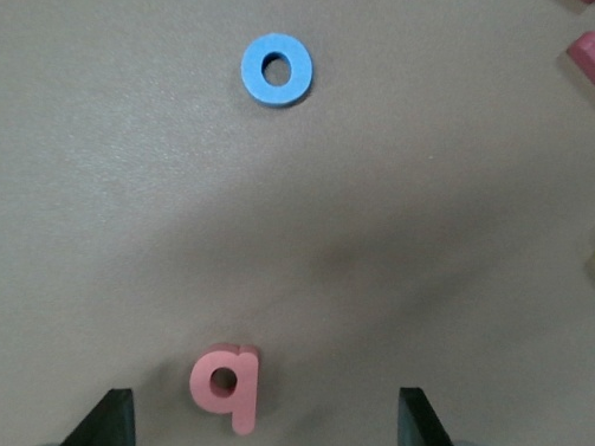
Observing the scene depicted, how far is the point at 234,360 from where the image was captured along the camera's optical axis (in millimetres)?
174

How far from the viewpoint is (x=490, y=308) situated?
0.185 metres

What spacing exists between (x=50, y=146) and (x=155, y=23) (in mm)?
60

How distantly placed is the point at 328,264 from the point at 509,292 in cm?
7.5

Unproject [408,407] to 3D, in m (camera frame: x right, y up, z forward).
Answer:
(0.033, -0.054, 0.134)

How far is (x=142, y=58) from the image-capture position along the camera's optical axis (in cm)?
16.8

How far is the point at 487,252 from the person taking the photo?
18.3 cm

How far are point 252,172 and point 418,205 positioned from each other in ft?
0.215

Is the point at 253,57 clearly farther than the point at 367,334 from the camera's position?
No

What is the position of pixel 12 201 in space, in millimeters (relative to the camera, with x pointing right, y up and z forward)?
(-106, 8, 169)

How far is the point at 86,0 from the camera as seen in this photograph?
165 millimetres

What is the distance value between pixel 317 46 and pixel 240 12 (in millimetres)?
31

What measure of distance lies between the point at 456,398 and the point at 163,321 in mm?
122

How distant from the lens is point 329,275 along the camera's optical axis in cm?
17.9

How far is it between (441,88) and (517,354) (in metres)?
0.112

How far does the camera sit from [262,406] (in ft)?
0.597

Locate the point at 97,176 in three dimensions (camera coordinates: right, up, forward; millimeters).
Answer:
(-75, 17, 170)

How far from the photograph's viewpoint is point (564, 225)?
184mm

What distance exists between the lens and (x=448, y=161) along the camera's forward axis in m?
0.179
